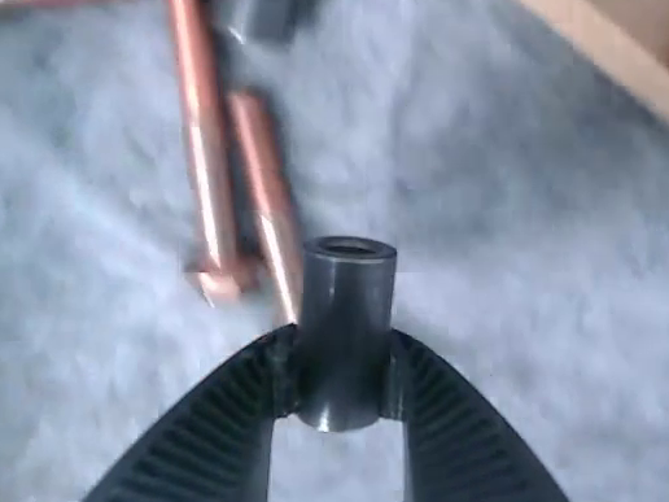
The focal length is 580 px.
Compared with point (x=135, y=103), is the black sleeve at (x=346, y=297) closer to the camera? Yep.
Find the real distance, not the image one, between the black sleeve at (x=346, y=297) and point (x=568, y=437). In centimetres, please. 11.0 centimetres.
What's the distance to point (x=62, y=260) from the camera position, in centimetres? 16.5 centimetres.
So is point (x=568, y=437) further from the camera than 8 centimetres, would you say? Yep.
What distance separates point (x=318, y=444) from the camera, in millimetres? 186 millimetres.
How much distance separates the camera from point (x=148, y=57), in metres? 0.140 metres.
